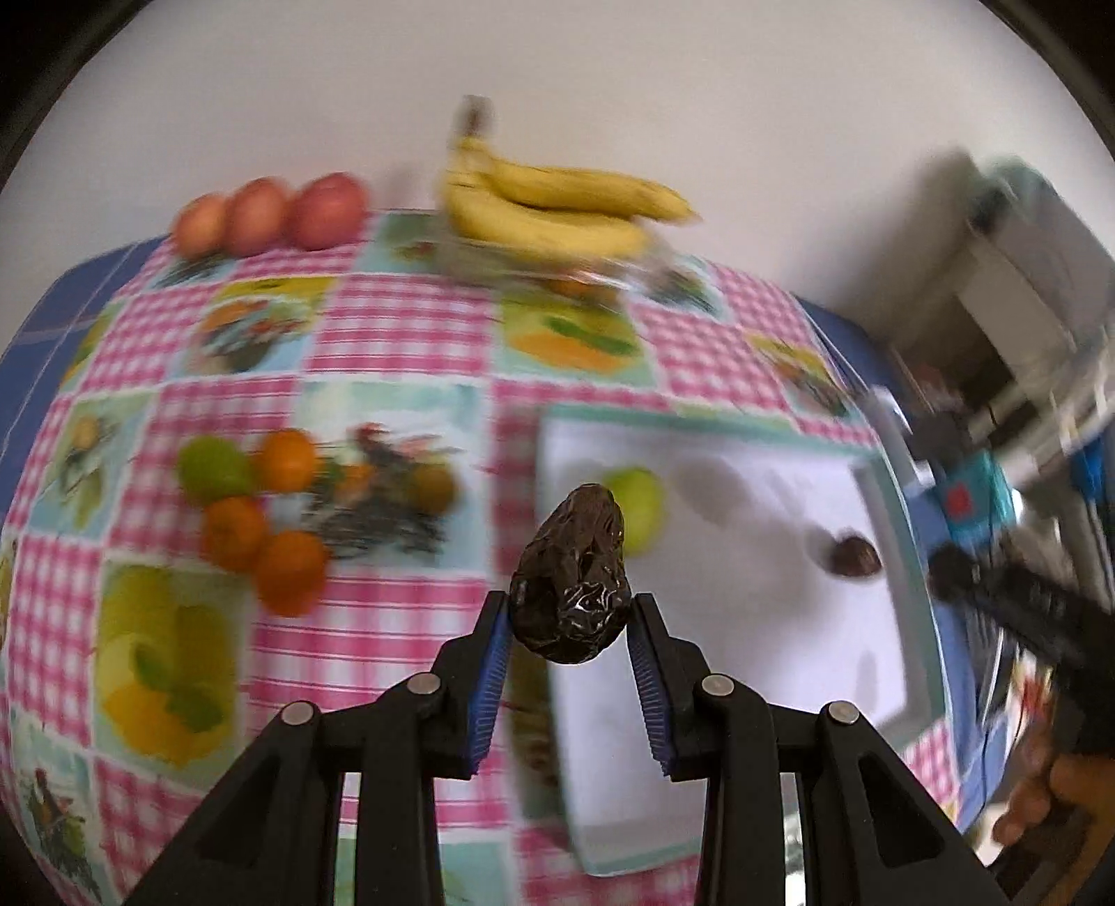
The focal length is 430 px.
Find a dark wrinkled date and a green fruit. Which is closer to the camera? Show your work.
Dark wrinkled date: pixel (571, 592), depth ≈ 10.1 cm
Green fruit: pixel (636, 488), depth ≈ 20.1 cm
Compare the depths: 10.1 < 20.1
Closer: dark wrinkled date
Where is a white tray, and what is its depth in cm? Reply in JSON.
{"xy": [733, 573], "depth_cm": 23.5}
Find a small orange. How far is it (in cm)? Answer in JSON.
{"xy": [234, 523], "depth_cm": 15.1}
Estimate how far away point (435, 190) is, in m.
0.348
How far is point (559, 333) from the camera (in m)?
0.295
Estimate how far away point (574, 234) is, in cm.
27.0
